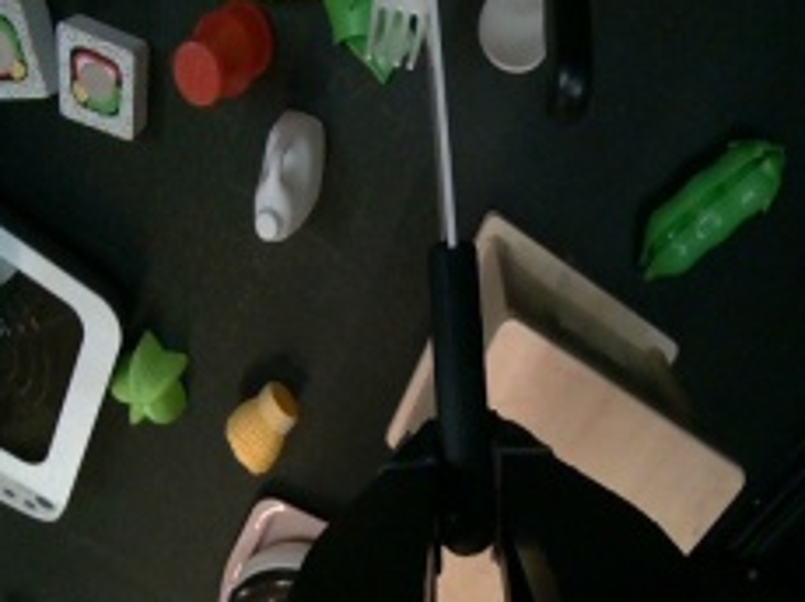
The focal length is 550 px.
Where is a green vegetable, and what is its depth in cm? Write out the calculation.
Position in the image: (145, 379)
Opposite edges: (117, 376), (176, 380)
Size in pixels = √((176 − 117)² + (380 − 376)²) = 59 px
Real size ≈ 3.7 cm
Distance from the camera = focal length × real size ÷ size in pixels = 550 × 3.7 ÷ 59 = 34.5 cm
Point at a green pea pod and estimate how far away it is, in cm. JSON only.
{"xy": [743, 183], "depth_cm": 30.5}
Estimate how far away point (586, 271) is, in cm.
35.2
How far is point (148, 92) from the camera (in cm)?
31.1
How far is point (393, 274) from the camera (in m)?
0.355
